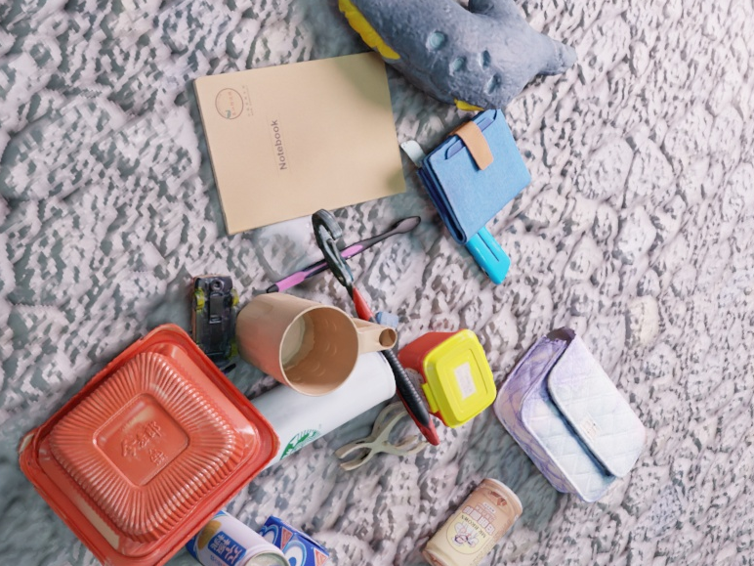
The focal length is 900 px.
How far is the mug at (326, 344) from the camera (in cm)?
85.3
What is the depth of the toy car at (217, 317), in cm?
83.8
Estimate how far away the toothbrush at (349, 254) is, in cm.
91.9
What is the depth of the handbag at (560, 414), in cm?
107.1
